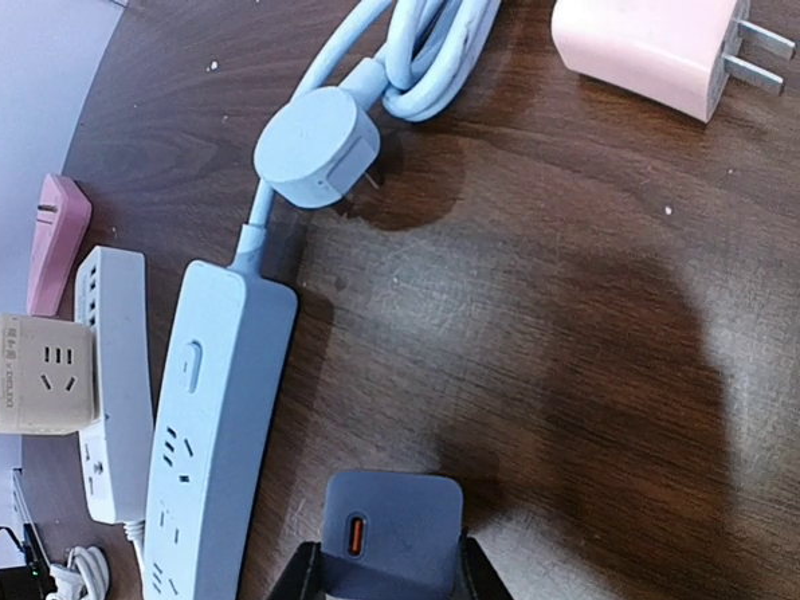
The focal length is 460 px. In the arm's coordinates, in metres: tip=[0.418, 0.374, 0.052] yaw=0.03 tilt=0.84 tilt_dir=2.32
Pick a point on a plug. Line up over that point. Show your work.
Plug: pixel (667, 50)
Where the gripper would land: (384, 563)
Offset right in the image ≈ 0.074 m
Offset up in the image ≈ 0.106 m
Image right, in the arm's axes = (cos(yaw), sin(yaw)) = (cos(0.03), sin(0.03)) = (1.000, 0.030)
Image up, in the arm's axes = (-sin(yaw), cos(yaw)) = (-0.030, 1.000)
Move = offset right × image right + offset up × image up = 0.074 × (1.000, 0.030) + 0.106 × (-0.030, 1.000) = (0.071, 0.108) m
Goal = tip + move = (0.418, 0.374) + (0.071, 0.108) = (0.489, 0.482) m
Length of the move = √(0.071² + 0.108²) = 0.129 m
Lined up already (within 0.02 m)? 0.129 ≥ 0.02, so no
